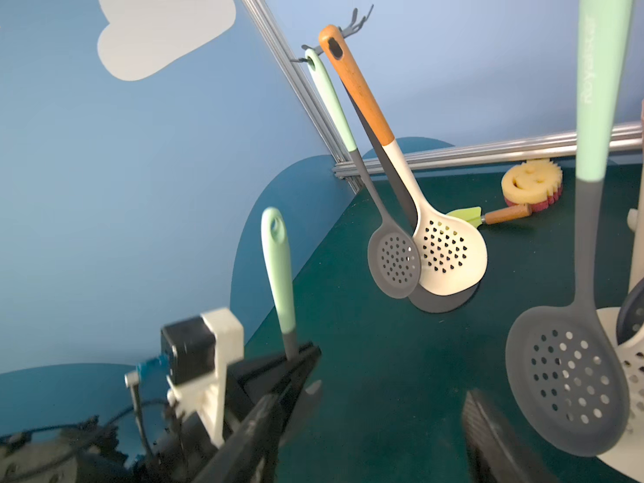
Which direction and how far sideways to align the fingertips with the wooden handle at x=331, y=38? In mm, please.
38 left
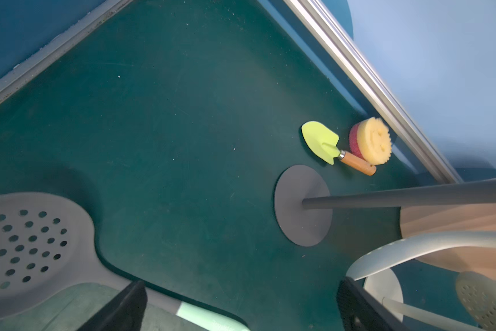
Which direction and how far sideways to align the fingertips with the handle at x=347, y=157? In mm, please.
217 right
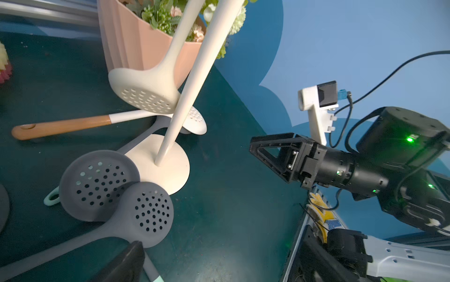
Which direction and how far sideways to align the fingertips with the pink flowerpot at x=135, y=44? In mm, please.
144 left
